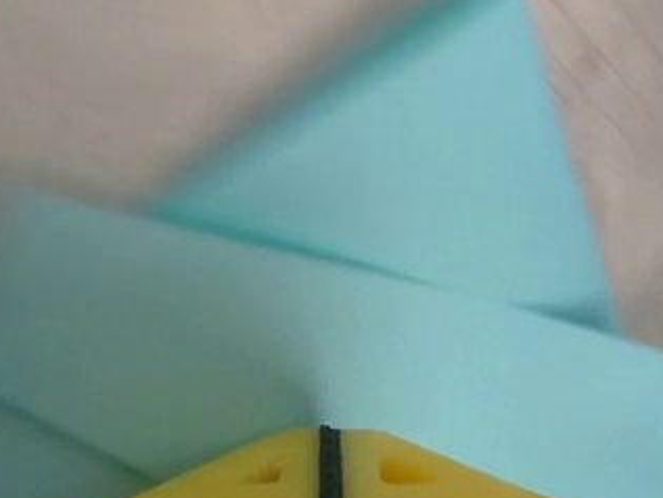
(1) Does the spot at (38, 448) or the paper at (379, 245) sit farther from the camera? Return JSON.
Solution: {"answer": "paper at (379, 245)"}
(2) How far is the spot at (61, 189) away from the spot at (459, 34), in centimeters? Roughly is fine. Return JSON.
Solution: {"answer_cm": 5}
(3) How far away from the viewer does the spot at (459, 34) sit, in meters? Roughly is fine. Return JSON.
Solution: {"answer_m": 0.10}
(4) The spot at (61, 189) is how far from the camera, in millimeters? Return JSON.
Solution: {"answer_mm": 75}
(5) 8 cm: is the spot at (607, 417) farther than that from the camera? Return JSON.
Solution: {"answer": true}
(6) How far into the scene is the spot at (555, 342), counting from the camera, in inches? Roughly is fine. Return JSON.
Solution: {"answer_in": 5}
